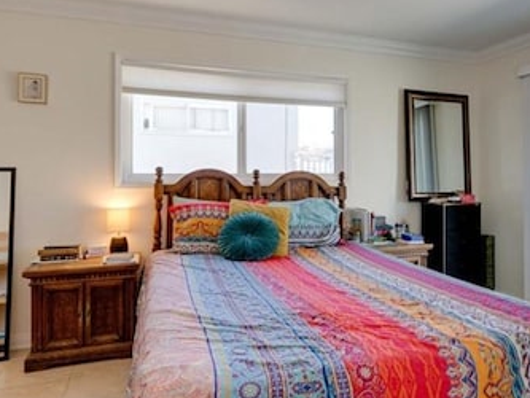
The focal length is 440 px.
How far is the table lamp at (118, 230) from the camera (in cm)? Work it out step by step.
Endpoints: (117, 207), (118, 253)
Actual size ≈ 33.8 cm
Apparent size = sqrt((118 - 117)^2 + (253 - 207)^2) = 46 px
Depth = focal length * actual size / apparent size = 440 * 33.8 / 46 = 323.3 cm
